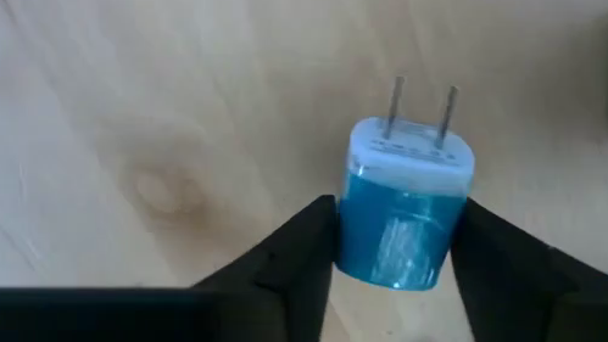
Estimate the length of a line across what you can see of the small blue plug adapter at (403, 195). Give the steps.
Real span: about 4.2 cm
Endpoints: (385, 286), (418, 123)
Apparent span = sqrt((418 - 385)^2 + (286 - 123)^2) = 166 px
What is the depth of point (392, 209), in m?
0.088
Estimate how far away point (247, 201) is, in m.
0.124
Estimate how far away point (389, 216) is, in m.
0.089
